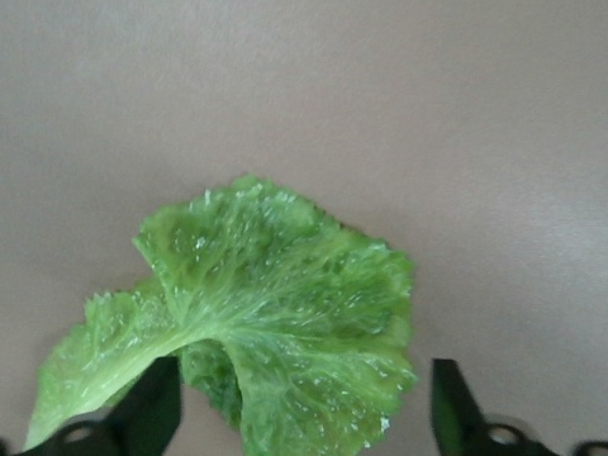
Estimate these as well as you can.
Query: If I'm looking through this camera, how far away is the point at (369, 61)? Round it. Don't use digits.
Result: Eight inches.
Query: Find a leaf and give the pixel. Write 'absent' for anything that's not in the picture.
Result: (269, 329)
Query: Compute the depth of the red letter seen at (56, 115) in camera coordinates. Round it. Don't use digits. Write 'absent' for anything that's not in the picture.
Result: absent
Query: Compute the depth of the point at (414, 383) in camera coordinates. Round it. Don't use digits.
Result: Nine inches.
